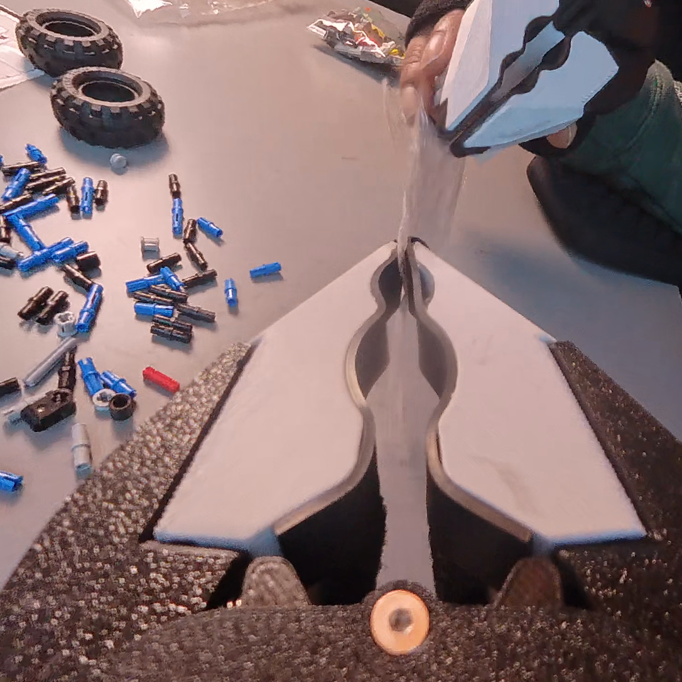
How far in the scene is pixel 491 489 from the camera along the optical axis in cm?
7.0

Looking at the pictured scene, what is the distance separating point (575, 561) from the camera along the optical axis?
0.06 metres

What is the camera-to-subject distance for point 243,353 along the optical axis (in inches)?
3.90

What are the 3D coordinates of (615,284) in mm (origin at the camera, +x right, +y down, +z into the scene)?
(198, -41, 334)

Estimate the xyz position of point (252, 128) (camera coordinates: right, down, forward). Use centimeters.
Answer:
(-5.8, -15.0, 35.3)

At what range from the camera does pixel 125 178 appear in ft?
0.96

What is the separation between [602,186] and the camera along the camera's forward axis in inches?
14.95

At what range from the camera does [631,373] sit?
281 mm

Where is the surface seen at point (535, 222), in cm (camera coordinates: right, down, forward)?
(15.1, -9.2, 36.3)

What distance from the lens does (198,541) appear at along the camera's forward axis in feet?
0.23

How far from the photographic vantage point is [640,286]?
339 millimetres

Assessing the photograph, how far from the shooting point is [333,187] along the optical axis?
332 mm
